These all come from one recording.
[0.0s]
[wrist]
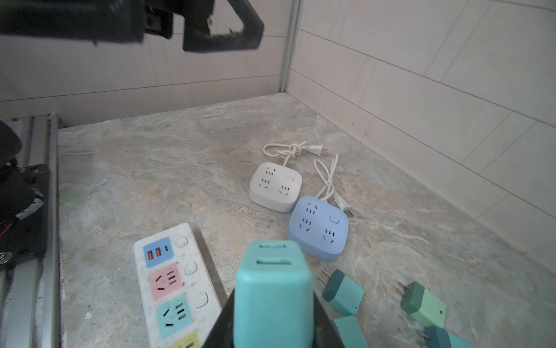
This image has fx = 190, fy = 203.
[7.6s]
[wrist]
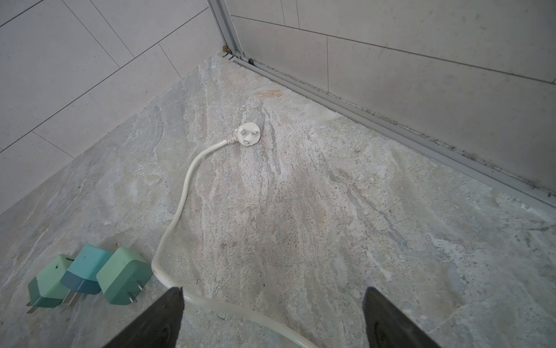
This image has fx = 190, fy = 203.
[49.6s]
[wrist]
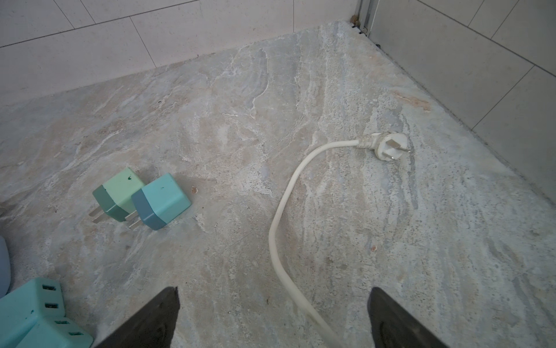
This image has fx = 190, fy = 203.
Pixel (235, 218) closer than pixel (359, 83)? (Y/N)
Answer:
Y
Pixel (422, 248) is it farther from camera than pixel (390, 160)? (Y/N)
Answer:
N
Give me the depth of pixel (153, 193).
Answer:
20.5 centimetres
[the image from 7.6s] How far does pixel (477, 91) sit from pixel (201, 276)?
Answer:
33.3 centimetres
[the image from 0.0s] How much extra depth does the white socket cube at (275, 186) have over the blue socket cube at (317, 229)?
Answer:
5.5 centimetres
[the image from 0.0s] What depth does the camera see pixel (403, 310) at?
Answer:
29.0 centimetres
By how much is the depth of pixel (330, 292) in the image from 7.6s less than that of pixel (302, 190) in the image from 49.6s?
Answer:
5.3 centimetres
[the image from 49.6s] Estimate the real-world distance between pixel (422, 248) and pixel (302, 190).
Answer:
12.2 centimetres
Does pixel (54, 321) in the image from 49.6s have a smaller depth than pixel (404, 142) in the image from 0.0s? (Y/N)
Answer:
Y
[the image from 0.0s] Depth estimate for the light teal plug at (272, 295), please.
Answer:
6.0 centimetres
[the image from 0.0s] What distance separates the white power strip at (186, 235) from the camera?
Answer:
29.6 centimetres
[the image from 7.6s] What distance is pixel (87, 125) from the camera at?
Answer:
44.6 centimetres
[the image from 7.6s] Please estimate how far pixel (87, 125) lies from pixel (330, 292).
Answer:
58.5 centimetres
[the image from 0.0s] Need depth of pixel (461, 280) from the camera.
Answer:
33.9 centimetres
